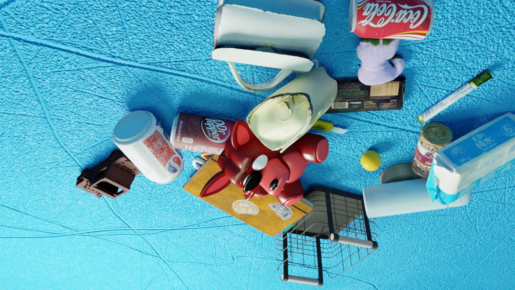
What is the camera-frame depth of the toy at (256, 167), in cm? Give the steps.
Opposite edges: (200, 196), (326, 139)
True size across the view ≈ 24.0 cm
Apparent size = √((326 − 200)² + (196 − 139)²) = 138 px
Focal length ≈ 440 px
Depth = focal length × true size / apparent size = 440 × 24.0 / 138 = 76.5 cm
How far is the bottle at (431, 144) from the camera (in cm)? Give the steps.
Opposite edges: (445, 125), (413, 171)
True size across the view ≈ 10.6 cm
Apparent size = √((445 − 413)² + (171 − 125)²) = 56 px
Depth = focal length × true size / apparent size = 440 × 10.6 / 56 = 83.3 cm
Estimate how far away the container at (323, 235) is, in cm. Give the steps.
Opposite edges: (320, 185), (320, 286)
True size across the view ≈ 22.9 cm
Apparent size = 286 − 185 = 101 px
Depth = focal length × true size / apparent size = 440 × 22.9 / 101 = 99.8 cm
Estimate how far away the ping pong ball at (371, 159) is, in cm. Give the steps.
Opposite edges: (370, 150), (370, 171)
True size across the view ≈ 4.2 cm
Apparent size = 171 − 150 = 21 px
Depth = focal length × true size / apparent size = 440 × 4.2 / 21 = 88.0 cm
